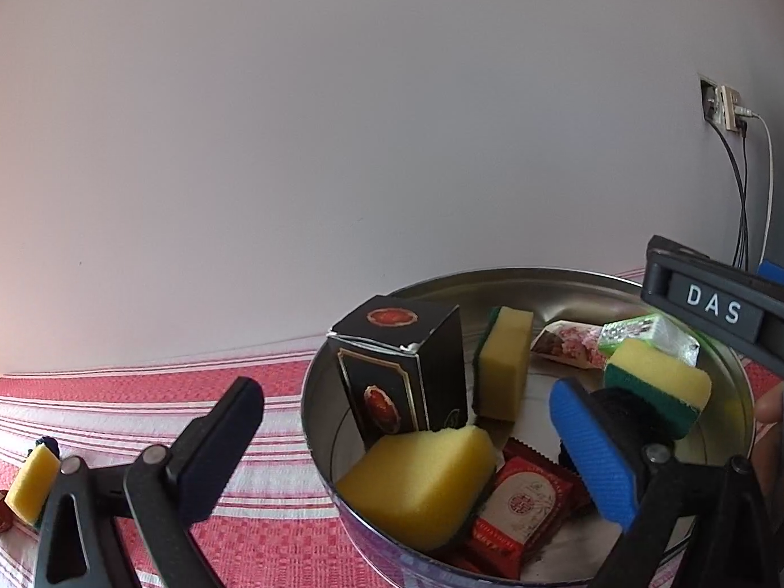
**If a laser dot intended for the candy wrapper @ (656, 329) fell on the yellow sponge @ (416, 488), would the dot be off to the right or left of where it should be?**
left

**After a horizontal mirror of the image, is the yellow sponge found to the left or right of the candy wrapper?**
right

